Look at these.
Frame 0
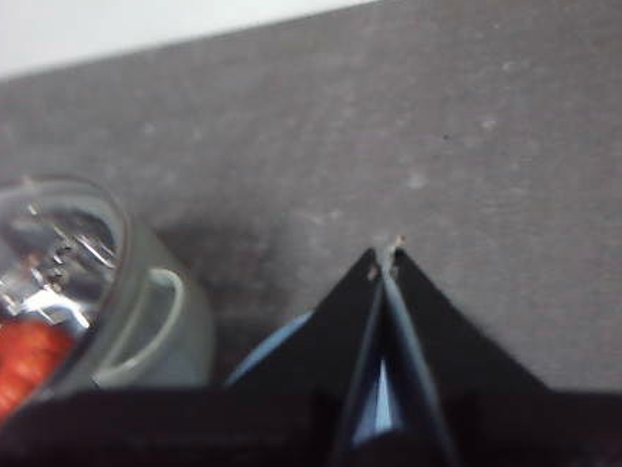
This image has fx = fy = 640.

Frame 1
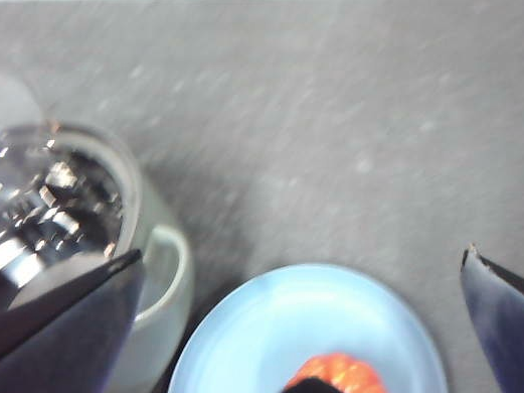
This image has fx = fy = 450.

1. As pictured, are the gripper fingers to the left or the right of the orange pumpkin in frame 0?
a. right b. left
a
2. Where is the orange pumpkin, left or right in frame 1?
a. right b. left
a
